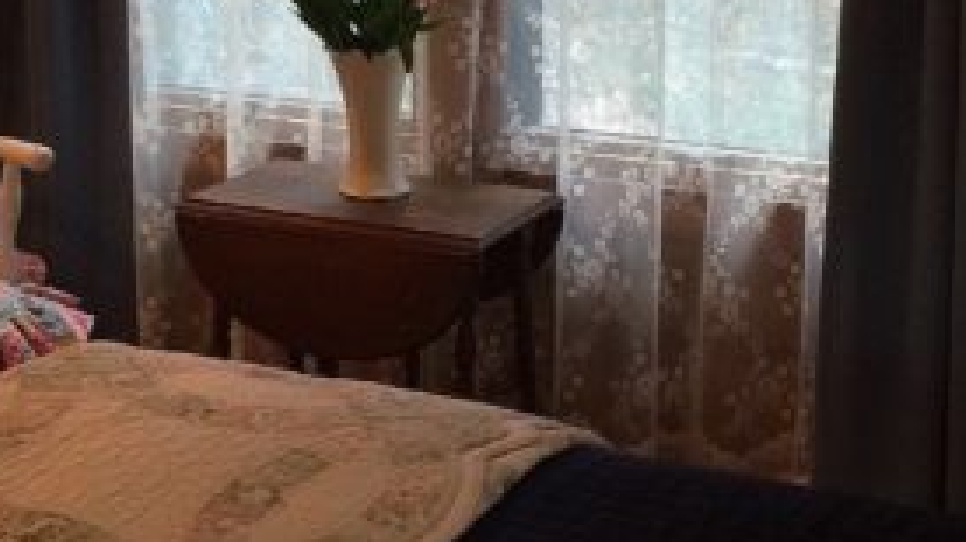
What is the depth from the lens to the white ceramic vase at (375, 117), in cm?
311.9
